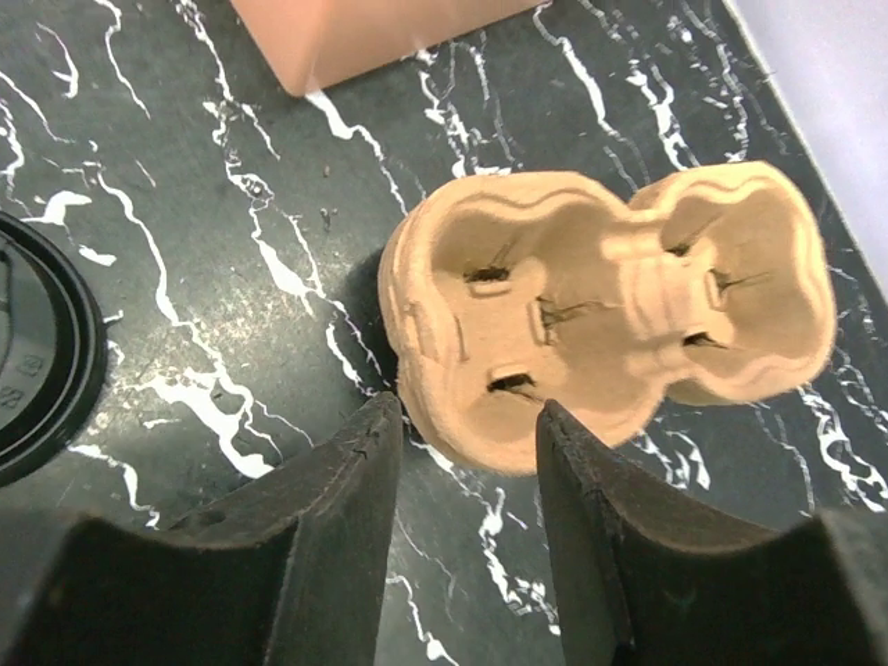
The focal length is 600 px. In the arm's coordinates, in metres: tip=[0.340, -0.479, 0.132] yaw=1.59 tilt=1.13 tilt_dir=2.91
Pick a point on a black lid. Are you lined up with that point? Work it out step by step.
Black lid: pixel (3, 336)
Where the gripper would land if it went straight down: (349, 427)
Offset right in the image: about -0.110 m
Offset up in the image: about 0.022 m
Image right, in the arm's axes = (cos(yaw), sin(yaw)) = (cos(1.59), sin(1.59)) = (-0.019, 1.000)
Image up, in the arm's axes = (-sin(yaw), cos(yaw)) = (-1.000, -0.019)
Move = offset right * image right + offset up * image up = -0.110 * (-0.019, 1.000) + 0.022 * (-1.000, -0.019) = (-0.020, -0.110) m
New position = tip + move = (0.340, -0.479) + (-0.020, -0.110) = (0.320, -0.589) m
Distance to move = sqrt((-0.020)^2 + (-0.110)^2) = 0.112 m
Lined up (within 0.02 m)? 0.112 >= 0.02, so no
